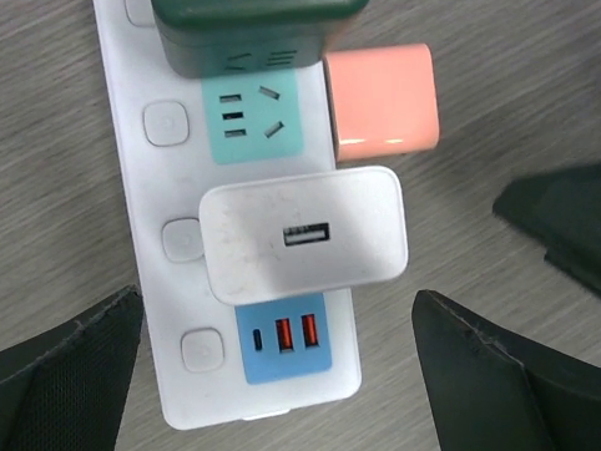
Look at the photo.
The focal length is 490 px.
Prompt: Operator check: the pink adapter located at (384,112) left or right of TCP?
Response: right

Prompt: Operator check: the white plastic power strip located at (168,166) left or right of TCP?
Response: left

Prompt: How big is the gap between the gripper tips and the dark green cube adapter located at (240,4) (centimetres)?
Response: 8.2

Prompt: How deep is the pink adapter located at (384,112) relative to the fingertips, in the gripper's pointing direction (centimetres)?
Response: 7.4

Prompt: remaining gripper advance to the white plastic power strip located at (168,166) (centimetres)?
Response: 5.0

